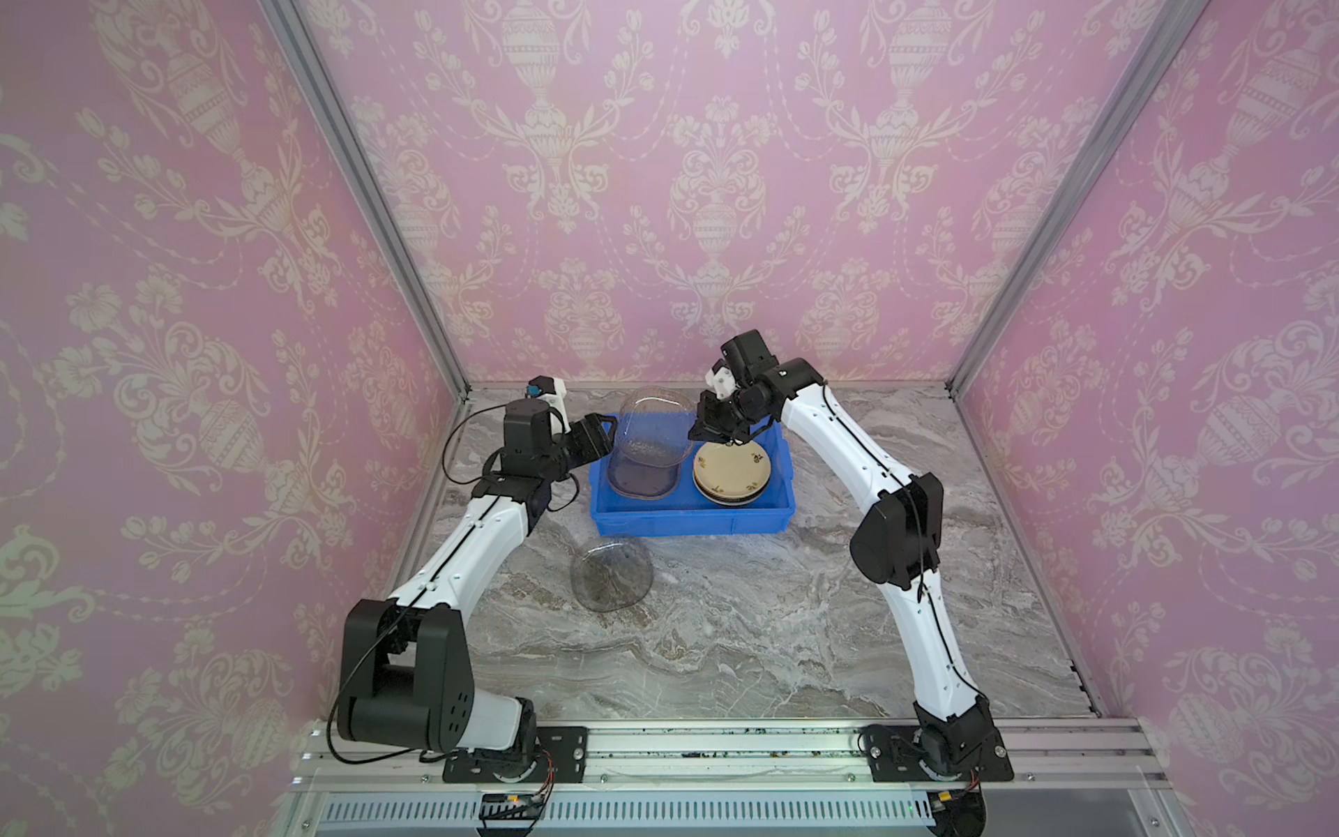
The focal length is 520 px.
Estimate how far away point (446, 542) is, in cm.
53.3
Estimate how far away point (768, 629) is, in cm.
87.4
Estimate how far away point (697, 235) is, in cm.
97.9
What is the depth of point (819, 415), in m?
0.660
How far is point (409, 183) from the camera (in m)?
0.906
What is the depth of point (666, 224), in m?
0.961
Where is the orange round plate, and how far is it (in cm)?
(707, 495), 100.2 cm
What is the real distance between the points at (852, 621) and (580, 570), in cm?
48.2
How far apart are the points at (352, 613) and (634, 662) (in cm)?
49.9
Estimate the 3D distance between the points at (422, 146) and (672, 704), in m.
0.988
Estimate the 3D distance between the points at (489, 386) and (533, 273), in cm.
35.1
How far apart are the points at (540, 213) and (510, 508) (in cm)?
60.4
